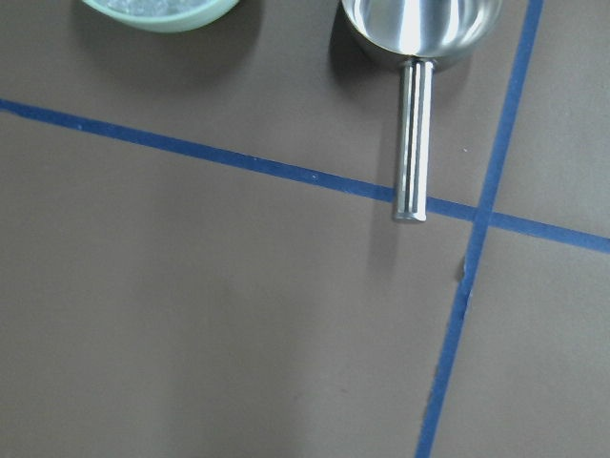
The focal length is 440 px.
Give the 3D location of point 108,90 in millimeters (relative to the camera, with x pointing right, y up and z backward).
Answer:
(-140, 97, -312)

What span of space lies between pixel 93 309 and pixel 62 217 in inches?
2.74

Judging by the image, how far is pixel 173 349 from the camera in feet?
1.014

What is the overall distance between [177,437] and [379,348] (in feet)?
0.506

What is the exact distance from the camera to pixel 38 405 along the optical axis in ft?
1.032

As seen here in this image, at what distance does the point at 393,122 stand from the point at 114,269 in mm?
220

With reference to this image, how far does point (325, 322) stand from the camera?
0.997 feet

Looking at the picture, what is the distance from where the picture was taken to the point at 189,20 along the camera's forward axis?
0.258m

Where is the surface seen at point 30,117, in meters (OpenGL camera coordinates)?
(-0.198, 0.079, -0.315)

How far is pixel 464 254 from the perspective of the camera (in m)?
0.300

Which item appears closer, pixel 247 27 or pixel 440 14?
pixel 440 14

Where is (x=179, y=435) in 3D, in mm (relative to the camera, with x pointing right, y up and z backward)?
(-89, -145, -308)

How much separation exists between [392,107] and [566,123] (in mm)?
118

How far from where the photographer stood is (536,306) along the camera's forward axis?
29.8cm

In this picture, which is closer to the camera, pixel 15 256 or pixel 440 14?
pixel 440 14

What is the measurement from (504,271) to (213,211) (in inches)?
8.04

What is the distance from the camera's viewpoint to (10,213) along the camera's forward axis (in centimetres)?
31.5

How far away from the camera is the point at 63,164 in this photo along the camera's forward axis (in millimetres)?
314

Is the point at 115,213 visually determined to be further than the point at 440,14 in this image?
Yes

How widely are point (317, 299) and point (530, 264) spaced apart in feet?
0.479

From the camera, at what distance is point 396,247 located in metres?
0.302
